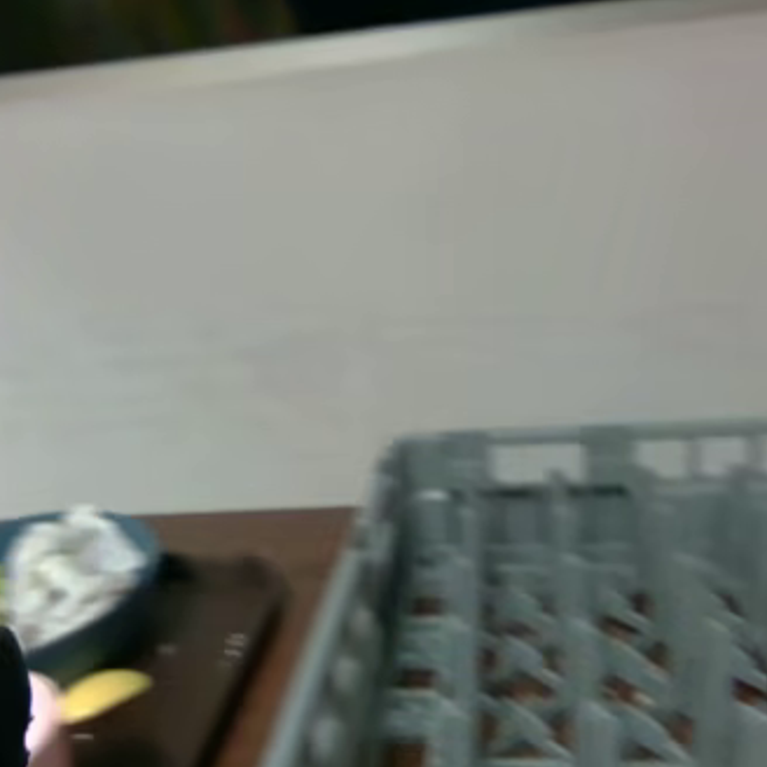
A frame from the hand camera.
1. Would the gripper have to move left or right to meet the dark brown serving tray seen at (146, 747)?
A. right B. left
B
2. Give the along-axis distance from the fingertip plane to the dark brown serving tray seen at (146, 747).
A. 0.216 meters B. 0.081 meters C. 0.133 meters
A
